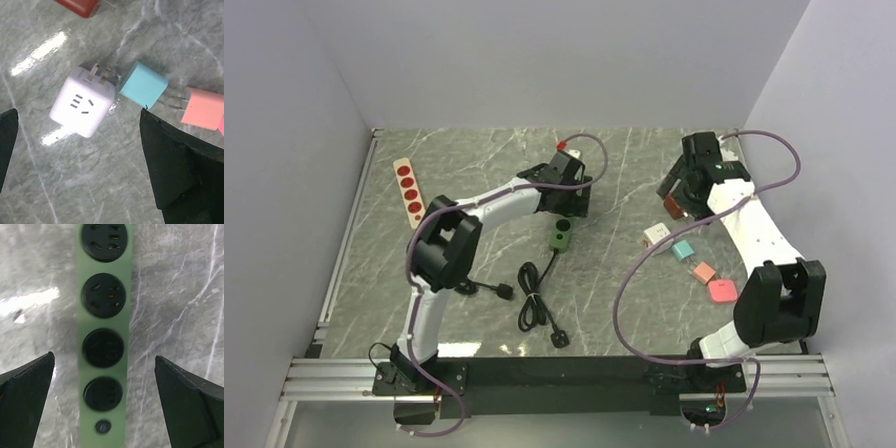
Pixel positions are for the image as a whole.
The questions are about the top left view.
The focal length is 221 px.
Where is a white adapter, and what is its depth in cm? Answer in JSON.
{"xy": [84, 102], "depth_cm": 23.8}
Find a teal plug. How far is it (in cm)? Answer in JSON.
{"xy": [144, 85], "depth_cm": 25.2}
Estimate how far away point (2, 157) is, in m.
0.123
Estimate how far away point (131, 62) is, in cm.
27.3
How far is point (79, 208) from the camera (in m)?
0.364
